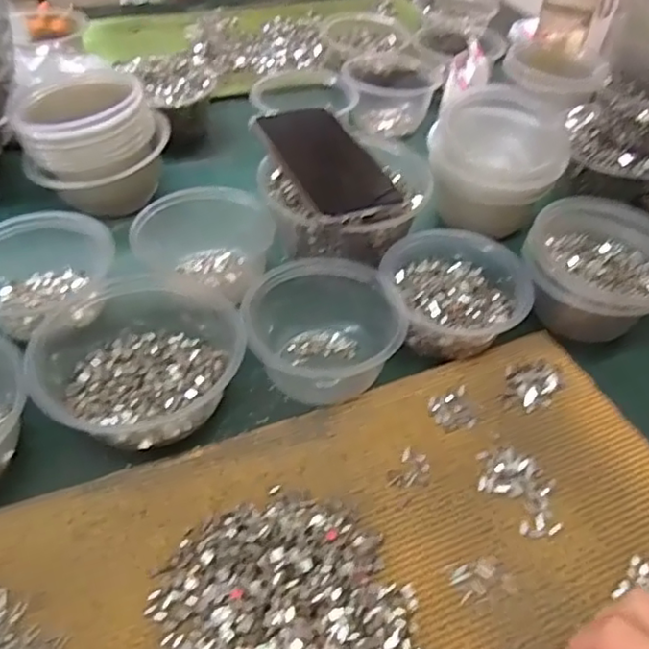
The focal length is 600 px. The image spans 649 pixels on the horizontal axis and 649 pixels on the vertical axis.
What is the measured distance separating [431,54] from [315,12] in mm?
268

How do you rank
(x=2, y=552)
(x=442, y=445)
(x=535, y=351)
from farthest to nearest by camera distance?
(x=535, y=351) > (x=442, y=445) > (x=2, y=552)

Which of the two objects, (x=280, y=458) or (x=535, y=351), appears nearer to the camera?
(x=280, y=458)

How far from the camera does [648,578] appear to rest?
13.63 inches

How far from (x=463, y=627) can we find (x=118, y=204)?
0.489 meters

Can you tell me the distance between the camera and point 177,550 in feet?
1.151

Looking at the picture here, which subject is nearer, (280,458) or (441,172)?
(280,458)

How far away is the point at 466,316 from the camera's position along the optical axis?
44.6cm

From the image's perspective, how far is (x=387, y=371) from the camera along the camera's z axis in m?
0.461

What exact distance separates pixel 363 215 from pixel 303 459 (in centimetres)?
18.4

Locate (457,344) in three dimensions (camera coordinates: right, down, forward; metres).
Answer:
(0.098, 0.014, 0.441)

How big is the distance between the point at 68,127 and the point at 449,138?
33.6cm

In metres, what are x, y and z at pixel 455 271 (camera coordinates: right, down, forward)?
(0.108, -0.044, 0.496)

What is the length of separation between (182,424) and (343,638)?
0.538 feet

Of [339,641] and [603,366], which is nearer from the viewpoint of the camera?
[339,641]

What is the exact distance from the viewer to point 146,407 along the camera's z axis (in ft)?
1.321

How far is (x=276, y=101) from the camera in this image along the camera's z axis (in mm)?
671

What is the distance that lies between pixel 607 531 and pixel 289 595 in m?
0.199

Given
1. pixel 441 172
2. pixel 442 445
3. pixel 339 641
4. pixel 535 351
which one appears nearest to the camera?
pixel 339 641

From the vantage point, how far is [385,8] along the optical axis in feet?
3.114

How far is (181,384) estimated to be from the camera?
1.380 feet

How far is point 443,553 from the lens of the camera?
1.165ft

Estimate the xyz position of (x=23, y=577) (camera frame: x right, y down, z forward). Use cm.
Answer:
(-16.9, 14.2, 33.6)
